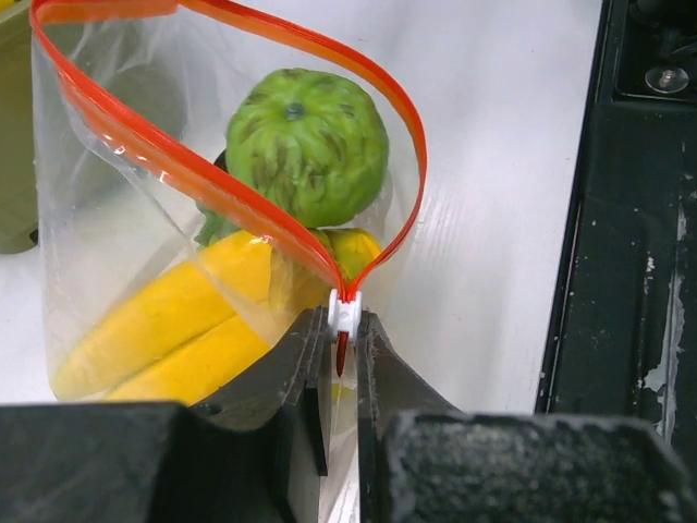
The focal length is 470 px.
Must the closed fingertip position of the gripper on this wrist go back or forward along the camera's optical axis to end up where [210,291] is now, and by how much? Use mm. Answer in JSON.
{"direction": "forward", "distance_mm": 40}

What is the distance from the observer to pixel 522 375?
0.294 m

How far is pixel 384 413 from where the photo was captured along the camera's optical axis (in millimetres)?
73

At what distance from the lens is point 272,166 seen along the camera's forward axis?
19.8 centimetres

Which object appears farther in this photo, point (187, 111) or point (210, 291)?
point (187, 111)

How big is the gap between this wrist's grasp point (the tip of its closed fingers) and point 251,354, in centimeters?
6.0

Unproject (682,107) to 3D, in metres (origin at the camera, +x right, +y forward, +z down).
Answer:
(0.256, 0.353, -0.118)

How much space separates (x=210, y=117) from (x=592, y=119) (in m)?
0.339

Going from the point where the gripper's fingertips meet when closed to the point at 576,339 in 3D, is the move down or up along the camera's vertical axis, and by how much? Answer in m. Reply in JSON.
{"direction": "down", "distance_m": 0.031}

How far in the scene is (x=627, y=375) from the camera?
0.279 meters

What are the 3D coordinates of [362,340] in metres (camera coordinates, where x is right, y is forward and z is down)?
(0.003, 0.116, 0.019)

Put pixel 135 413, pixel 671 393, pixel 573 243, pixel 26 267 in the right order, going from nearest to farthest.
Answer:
1. pixel 135 413
2. pixel 671 393
3. pixel 573 243
4. pixel 26 267

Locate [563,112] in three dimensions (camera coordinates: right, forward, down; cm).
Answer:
(17.4, 37.7, -12.0)

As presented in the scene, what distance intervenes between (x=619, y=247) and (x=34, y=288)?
1.519ft

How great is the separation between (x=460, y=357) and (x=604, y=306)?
0.100 meters

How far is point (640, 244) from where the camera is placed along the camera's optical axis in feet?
1.029

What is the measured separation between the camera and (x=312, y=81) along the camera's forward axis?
0.707 feet

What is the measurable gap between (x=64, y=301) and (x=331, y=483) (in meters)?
0.262

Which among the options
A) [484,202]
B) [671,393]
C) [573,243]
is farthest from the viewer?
[484,202]

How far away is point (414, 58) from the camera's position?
0.439m

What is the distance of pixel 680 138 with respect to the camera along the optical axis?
13.45 inches

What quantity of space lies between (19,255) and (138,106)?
175mm

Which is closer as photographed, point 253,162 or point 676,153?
point 253,162

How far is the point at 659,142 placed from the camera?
0.344 m

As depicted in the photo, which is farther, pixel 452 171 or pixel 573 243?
pixel 452 171

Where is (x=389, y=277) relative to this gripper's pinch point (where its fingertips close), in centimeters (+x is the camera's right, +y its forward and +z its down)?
(3.1, 19.3, -0.7)

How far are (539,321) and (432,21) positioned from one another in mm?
314
